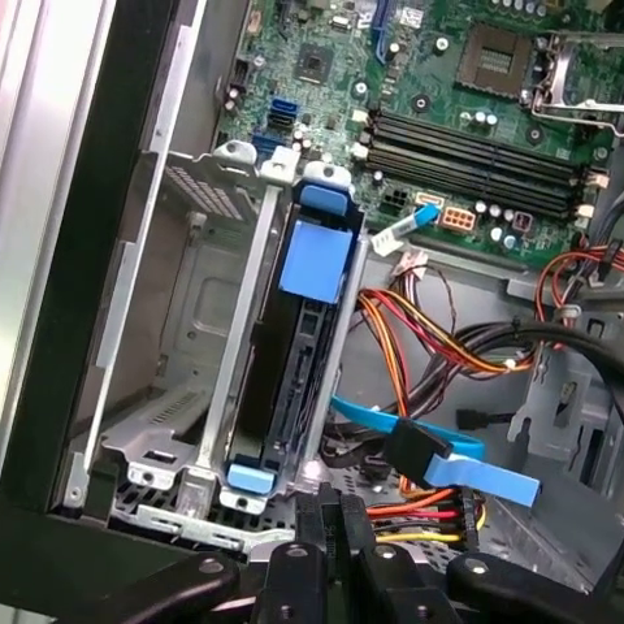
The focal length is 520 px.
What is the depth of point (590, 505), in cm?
25.8
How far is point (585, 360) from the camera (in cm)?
28.6
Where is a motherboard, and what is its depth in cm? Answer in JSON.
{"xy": [411, 94], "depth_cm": 32.4}
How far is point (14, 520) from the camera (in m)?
0.175
